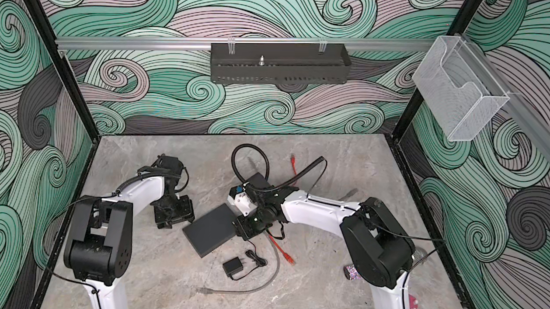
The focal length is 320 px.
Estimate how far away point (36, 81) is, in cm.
92.6
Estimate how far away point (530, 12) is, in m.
0.735
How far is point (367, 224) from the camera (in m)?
0.583
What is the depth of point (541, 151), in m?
0.667
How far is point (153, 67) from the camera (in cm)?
107.4
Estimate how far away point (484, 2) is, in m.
0.870
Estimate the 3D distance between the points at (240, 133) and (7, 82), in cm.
77.2
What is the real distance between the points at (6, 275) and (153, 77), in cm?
70.6
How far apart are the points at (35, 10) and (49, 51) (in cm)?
12.4
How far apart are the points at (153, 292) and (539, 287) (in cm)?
91.5
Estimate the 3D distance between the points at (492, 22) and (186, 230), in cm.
101.2
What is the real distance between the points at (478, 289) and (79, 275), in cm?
101.1
